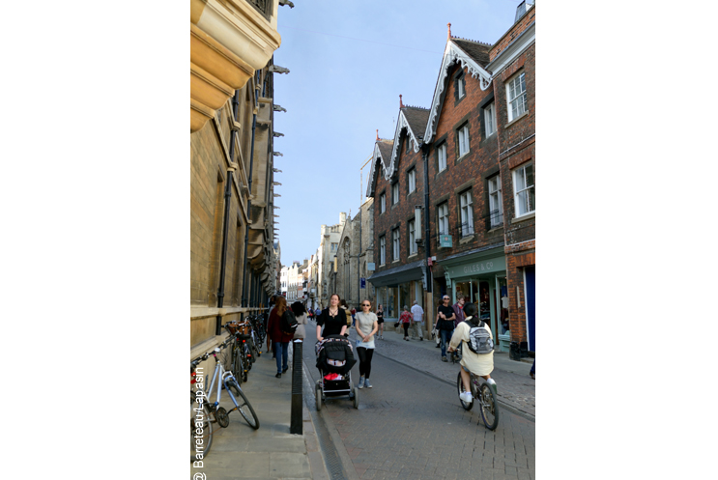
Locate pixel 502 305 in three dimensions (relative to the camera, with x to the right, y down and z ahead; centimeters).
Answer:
(477, 218, 1473)

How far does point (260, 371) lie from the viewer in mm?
10407

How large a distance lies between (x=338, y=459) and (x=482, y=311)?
486 inches

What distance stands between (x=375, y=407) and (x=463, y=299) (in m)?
6.38

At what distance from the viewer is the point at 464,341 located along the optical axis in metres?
5.89

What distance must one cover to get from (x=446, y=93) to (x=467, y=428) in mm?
16683

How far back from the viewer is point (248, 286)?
668 inches

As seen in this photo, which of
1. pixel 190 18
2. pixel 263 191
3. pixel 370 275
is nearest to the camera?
pixel 190 18

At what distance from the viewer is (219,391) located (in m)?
4.82

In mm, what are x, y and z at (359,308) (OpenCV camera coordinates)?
(79, 5442, 35401)

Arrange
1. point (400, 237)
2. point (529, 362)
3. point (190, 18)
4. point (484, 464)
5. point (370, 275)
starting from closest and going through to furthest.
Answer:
1. point (190, 18)
2. point (484, 464)
3. point (529, 362)
4. point (400, 237)
5. point (370, 275)

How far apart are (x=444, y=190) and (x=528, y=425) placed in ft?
47.4

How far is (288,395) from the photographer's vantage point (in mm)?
7506

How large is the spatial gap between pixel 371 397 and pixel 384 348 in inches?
356

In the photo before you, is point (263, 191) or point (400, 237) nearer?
point (263, 191)

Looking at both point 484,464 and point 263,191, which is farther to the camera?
point 263,191

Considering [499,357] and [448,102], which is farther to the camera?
[448,102]

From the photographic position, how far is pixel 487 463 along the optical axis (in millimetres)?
4350

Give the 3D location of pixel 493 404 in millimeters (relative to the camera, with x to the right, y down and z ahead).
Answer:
(1614, 1973, 5359)

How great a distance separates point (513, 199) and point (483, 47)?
917 cm

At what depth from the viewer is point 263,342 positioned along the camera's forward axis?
18387 millimetres

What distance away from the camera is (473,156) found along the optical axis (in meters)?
16.7

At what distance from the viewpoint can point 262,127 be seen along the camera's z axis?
16833mm
